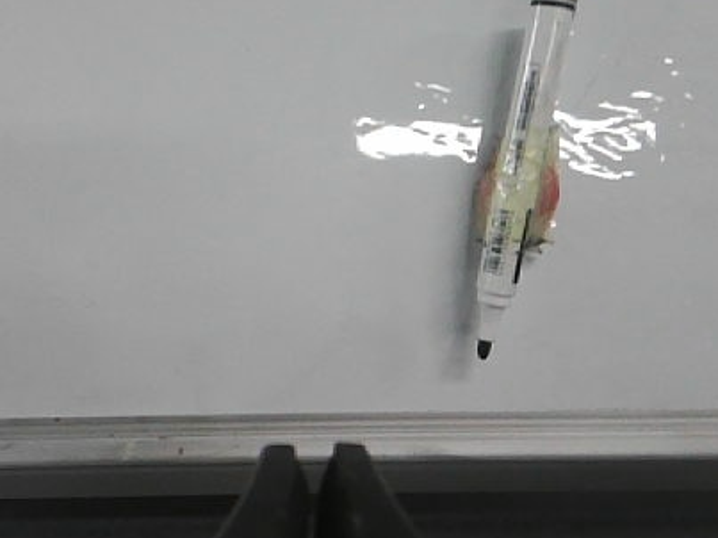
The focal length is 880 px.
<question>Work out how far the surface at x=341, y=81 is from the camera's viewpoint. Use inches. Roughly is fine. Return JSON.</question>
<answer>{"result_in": 13}</answer>
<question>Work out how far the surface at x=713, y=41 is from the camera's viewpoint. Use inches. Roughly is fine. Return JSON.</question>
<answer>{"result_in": 13}</answer>
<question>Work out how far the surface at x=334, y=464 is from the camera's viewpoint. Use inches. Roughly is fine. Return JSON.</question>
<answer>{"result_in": 4}</answer>
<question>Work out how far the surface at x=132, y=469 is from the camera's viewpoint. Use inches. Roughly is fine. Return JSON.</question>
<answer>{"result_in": 14}</answer>
